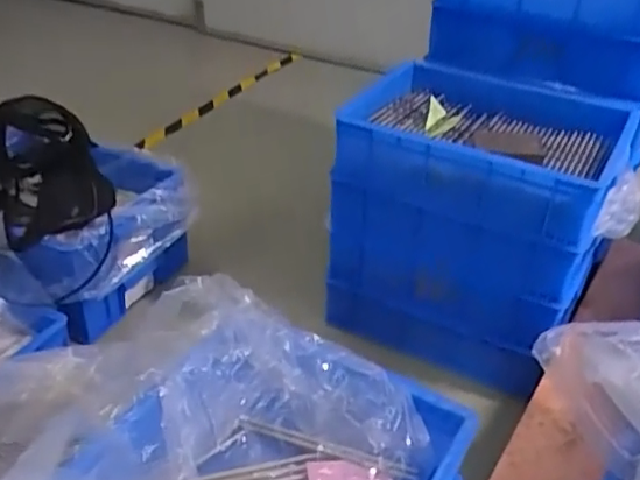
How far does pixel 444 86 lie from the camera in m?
1.141

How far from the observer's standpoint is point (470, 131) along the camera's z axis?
3.548ft

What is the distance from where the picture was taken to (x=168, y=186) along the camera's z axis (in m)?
1.223

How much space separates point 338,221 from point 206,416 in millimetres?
504

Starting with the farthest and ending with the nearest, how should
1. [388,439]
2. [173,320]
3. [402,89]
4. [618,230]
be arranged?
[402,89] > [618,230] > [173,320] > [388,439]

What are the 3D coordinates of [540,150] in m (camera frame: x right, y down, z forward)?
(0.315, -0.127, 0.981)

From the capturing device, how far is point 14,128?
4.140 ft

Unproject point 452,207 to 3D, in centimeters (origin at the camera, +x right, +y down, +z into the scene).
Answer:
(19.3, -4.6, 99.5)

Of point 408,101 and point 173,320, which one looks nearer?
point 173,320

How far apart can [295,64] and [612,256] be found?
3.678 feet

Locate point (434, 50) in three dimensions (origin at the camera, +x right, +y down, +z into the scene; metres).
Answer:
(0.191, -0.316, 1.147)

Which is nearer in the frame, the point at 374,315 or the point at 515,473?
the point at 515,473

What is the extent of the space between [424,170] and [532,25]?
32.1 cm

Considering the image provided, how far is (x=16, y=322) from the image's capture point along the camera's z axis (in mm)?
1135

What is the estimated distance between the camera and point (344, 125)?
100.8 cm

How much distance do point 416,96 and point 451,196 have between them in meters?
0.227

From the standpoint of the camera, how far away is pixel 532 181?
3.005ft

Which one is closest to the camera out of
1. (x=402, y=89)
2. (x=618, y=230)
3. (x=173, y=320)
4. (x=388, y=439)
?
(x=388, y=439)

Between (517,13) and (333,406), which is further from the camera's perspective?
(517,13)

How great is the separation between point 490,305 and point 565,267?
6.27 inches

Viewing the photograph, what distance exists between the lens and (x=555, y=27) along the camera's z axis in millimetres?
1074

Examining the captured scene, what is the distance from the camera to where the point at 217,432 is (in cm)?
67.7

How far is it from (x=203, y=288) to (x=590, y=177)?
522 mm
